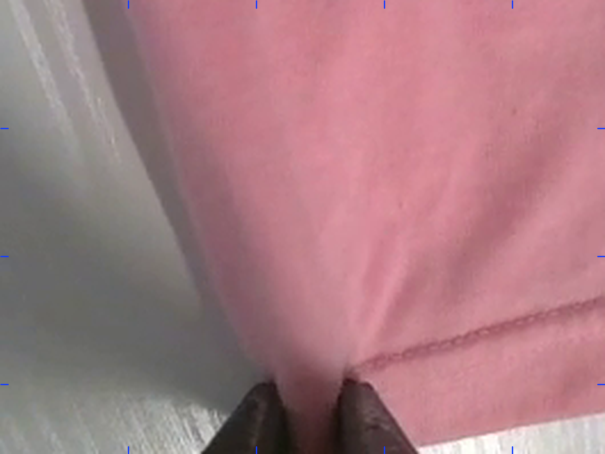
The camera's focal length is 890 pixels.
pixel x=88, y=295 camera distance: 128 millimetres
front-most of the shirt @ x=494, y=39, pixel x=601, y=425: the shirt @ x=494, y=39
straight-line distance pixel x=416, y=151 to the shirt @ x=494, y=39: 20 millimetres
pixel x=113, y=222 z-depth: 125 millimetres
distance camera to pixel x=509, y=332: 152 millimetres
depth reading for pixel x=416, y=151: 134 millimetres
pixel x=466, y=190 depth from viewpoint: 139 millimetres
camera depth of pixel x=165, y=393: 140 millimetres
